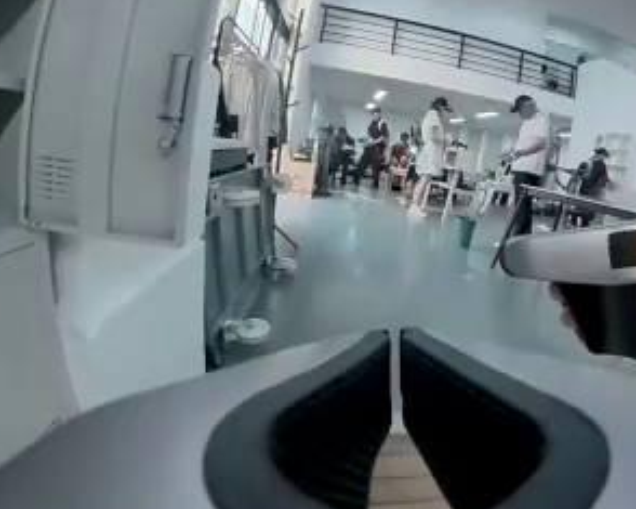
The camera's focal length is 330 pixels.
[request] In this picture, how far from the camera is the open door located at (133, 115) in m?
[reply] 0.40 m
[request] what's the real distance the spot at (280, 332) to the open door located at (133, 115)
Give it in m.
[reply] 1.24 m
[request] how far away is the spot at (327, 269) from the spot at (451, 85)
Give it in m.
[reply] 4.11 m
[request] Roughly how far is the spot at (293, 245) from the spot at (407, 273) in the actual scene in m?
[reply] 0.88 m
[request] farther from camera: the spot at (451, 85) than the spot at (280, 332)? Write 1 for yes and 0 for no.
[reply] 1
